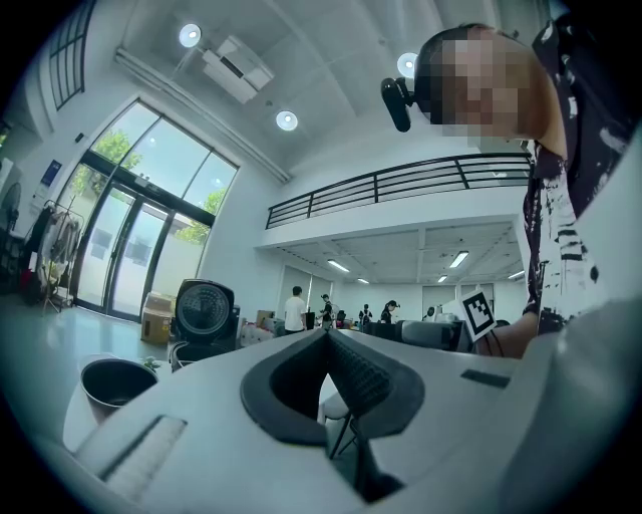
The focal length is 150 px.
**Question:** Which is closer to where the photo was taken from, the spot at pixel x=372, y=292 or the spot at pixel x=221, y=157?
[A] the spot at pixel x=372, y=292
[B] the spot at pixel x=221, y=157
**Answer:** B

**Question:** Does the spot at pixel x=362, y=150 lie farther from the camera than the spot at pixel x=285, y=203?
[A] No
[B] Yes
**Answer:** A

**Question:** Which sits in front relative to the camera, the spot at pixel x=411, y=294 or the spot at pixel x=376, y=246?
[A] the spot at pixel x=376, y=246
[B] the spot at pixel x=411, y=294
**Answer:** A

**Question:** camera to the spot at pixel x=185, y=274 distance pls
[A] 152 centimeters
[B] 258 centimeters
**Answer:** B

**Question:** Can you estimate how far the spot at pixel x=372, y=292 is from the spot at pixel x=411, y=294?
[A] 171 centimeters
[B] 375 centimeters
**Answer:** A

